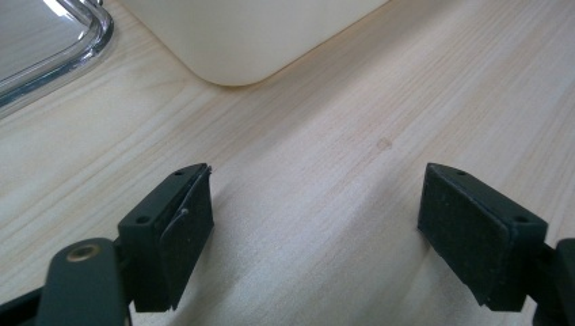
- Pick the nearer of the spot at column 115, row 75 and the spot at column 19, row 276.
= spot at column 19, row 276
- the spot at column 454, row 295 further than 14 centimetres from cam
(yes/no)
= no
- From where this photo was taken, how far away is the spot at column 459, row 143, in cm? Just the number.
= 11.9
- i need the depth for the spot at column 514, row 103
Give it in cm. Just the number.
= 13.0
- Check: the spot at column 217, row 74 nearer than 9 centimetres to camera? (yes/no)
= no
